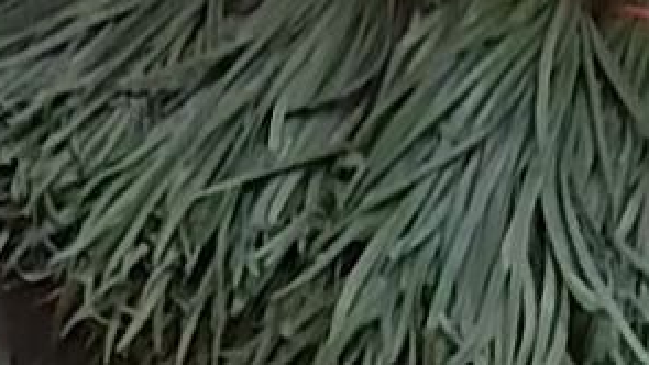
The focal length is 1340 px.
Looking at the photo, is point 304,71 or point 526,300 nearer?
point 526,300

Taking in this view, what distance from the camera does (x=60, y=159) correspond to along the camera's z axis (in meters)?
1.012

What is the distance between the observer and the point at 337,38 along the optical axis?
1.060 meters

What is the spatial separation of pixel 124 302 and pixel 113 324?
0.019m

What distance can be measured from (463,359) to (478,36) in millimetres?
261

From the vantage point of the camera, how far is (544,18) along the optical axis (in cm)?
103.4

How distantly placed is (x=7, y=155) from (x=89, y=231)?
87 mm

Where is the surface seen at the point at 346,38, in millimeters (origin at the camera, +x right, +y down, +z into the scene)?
(17, -115, 1064)

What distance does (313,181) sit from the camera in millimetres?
1015

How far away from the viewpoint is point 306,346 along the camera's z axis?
0.946 meters

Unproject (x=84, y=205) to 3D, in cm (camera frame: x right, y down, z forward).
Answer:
(-18.1, 1.7, 101.6)

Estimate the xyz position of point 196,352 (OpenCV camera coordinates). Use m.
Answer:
(-0.093, 0.124, 0.978)

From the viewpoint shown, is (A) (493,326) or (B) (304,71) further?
(B) (304,71)

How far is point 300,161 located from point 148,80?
14.1 cm

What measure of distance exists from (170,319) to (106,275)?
59 millimetres

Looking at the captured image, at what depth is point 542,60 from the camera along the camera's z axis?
1031 millimetres

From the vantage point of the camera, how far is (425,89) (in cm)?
100.7

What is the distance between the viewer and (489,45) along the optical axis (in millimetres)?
1018

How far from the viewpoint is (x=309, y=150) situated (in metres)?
1.011

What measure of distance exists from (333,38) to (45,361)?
1.106 feet
